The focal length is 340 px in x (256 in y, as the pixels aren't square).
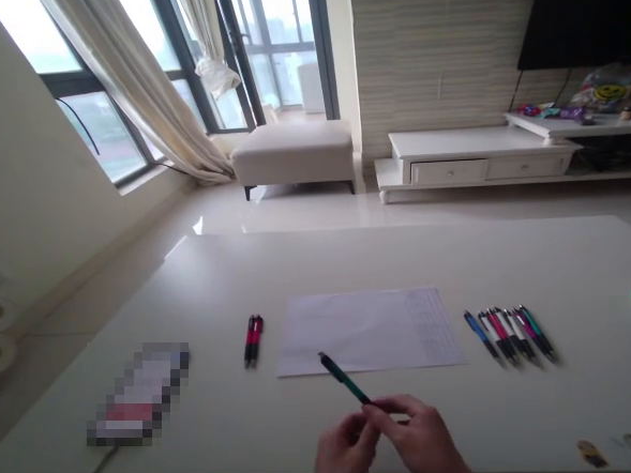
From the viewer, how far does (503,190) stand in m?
1.89

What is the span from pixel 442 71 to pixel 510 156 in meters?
0.75

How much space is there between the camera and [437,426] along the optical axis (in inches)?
14.11

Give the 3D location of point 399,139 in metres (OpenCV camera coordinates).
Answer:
(0.492, -0.757, 1.928)

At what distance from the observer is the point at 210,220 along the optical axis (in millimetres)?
2593

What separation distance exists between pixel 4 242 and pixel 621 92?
2837 mm

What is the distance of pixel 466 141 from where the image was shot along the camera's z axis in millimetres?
1786

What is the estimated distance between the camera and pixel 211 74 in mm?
2397

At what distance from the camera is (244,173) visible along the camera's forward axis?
2019 mm

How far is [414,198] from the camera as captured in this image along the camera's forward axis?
1953mm

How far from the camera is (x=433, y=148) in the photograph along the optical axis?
1.72 metres

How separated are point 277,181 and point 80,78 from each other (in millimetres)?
1092

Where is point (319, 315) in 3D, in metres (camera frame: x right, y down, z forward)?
(0.010, 0.204, 0.674)

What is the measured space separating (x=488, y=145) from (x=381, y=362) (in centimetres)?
166.6

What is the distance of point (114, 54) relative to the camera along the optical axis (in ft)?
5.26

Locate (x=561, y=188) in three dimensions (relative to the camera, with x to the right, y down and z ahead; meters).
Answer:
(1.309, -0.339, 1.669)

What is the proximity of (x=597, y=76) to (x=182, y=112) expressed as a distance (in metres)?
2.29
